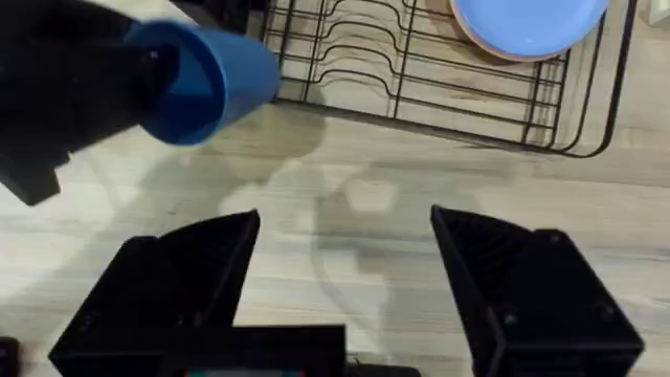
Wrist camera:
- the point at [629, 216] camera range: 471mm
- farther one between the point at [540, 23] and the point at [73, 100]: The point at [540, 23]
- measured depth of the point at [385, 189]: 474mm
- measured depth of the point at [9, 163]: 163mm
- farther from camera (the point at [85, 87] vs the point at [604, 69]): The point at [604, 69]
